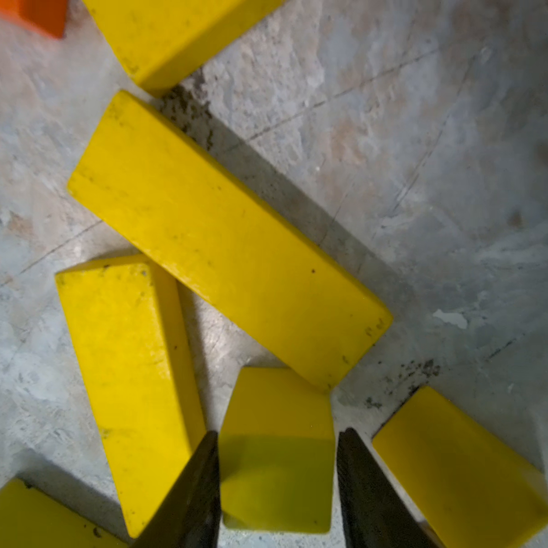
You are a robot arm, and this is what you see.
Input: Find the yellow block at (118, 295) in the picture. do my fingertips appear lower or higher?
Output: lower
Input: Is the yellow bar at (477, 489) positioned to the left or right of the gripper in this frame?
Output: right
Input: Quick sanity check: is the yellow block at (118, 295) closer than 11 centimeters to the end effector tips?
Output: yes
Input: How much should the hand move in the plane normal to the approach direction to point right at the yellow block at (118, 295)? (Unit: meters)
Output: 0.043 meters to the left / 0.044 meters up
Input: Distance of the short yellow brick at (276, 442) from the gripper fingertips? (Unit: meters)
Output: about 0.020 meters
